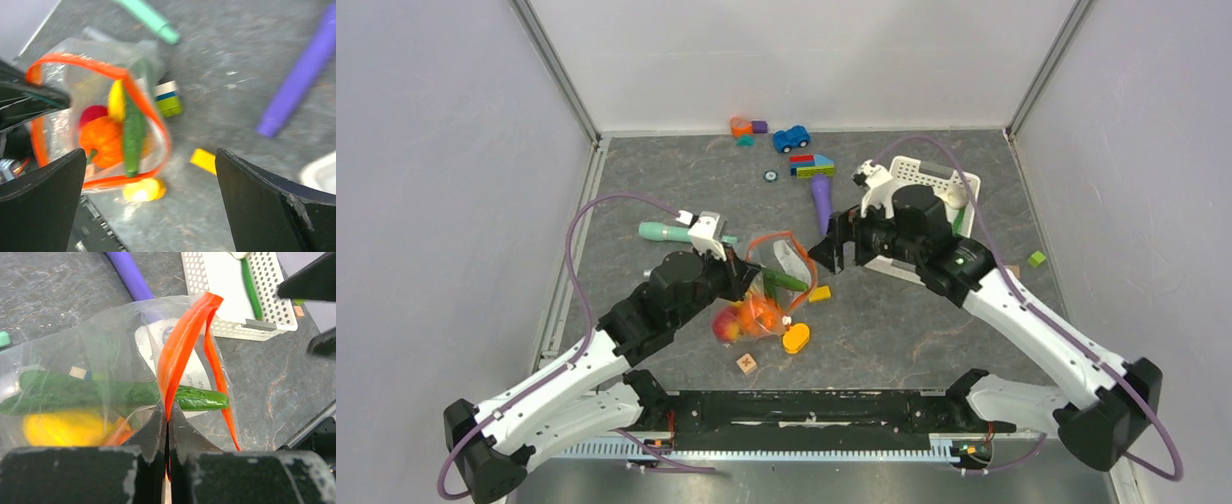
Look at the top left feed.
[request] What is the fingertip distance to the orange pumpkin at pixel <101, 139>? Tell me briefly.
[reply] About 19.1 cm straight-line.
